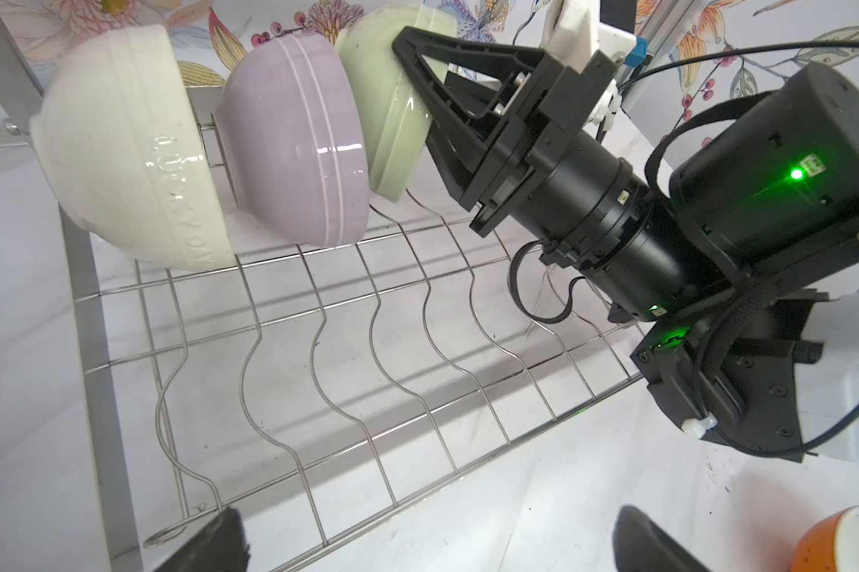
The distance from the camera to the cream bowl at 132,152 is 15.7 cm.
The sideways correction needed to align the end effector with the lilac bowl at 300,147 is 6.3 cm left.
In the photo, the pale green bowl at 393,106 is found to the left of the gripper.
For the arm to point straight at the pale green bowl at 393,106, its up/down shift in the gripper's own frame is 9.1 cm up.
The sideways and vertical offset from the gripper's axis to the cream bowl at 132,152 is 12.3 cm left and 7.4 cm up.
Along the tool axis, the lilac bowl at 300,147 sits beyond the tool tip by 14.2 cm.
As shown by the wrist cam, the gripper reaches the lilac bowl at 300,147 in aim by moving up.
